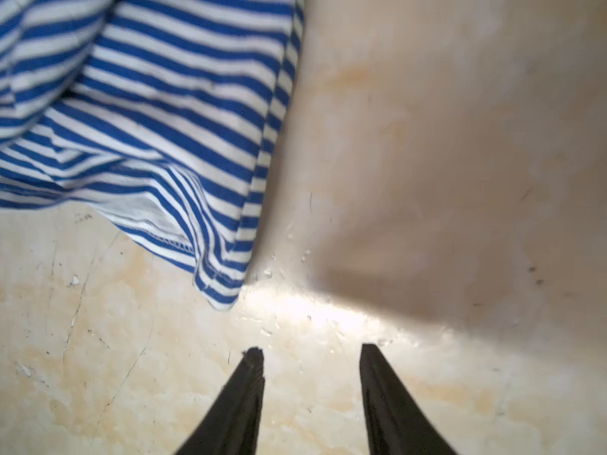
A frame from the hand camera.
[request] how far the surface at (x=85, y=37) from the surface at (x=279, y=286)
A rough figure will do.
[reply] 0.12 meters
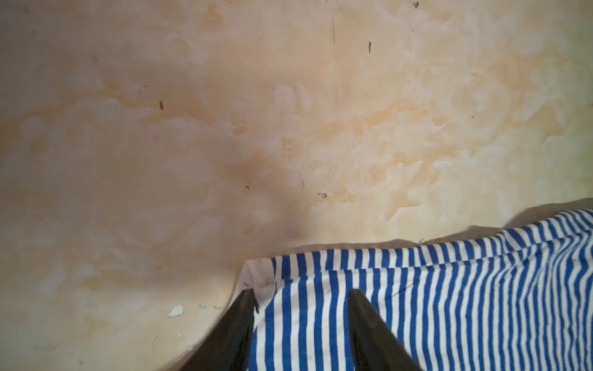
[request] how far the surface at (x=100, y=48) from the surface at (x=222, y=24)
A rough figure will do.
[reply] 0.06 meters
